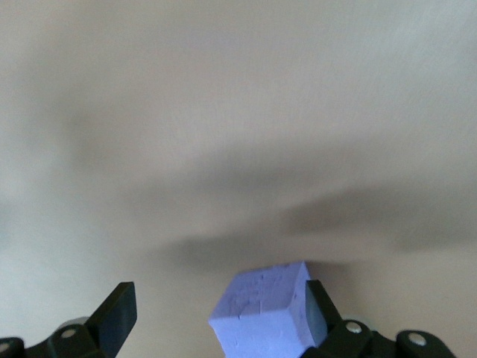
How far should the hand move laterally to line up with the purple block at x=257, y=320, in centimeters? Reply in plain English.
The lateral move that lines the hand up with the purple block at x=257, y=320 is 2.1 centimeters right.
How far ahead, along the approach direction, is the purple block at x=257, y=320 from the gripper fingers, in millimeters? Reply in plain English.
Moving straight along its axis, the tool tip reaches the level of the purple block at x=257, y=320 after 8 millimeters.
